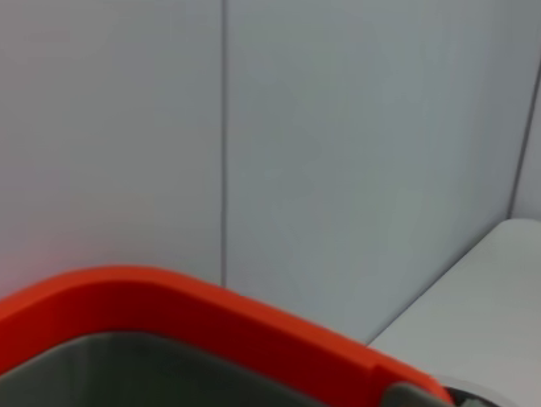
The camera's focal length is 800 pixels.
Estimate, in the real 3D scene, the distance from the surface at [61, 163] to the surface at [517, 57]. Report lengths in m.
Best guess: 0.433 meters.
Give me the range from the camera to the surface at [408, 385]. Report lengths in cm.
Somewhere near 24.6 centimeters.
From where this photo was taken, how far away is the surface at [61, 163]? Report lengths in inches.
10.8 inches or so.
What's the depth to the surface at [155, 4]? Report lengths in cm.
28.7 centimeters.
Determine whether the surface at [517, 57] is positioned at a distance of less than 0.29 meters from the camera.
No
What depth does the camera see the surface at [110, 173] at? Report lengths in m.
Somewhere near 0.296 meters.
